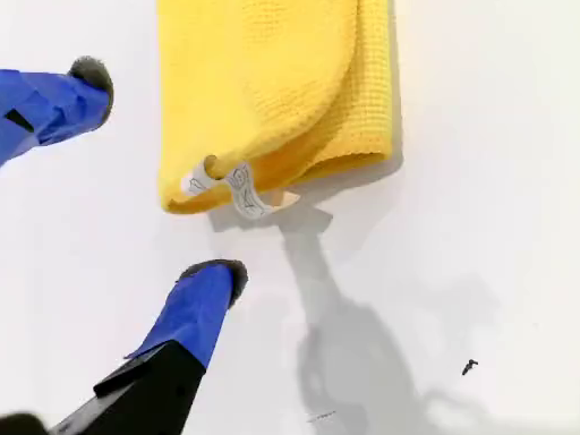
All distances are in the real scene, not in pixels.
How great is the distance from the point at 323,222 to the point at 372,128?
0.136 feet

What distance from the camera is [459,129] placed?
156 millimetres

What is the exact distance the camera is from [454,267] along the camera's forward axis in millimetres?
157

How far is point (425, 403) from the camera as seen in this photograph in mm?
162

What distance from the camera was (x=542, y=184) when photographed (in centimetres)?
14.2

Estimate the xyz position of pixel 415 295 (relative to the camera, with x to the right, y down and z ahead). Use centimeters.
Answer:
(4.0, 2.5, 16.5)

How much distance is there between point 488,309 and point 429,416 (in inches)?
1.54

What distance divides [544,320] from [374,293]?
0.05 meters

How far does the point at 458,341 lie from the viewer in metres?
0.16

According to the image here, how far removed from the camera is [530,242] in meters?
0.14

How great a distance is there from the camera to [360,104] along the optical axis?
0.512 ft

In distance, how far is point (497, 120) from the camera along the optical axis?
15.0 cm

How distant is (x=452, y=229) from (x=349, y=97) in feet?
0.17

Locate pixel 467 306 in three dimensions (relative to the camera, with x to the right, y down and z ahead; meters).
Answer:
(0.052, 0.026, 0.155)

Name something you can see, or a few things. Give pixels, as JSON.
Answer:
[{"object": "white tag", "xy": [233, 186]}]
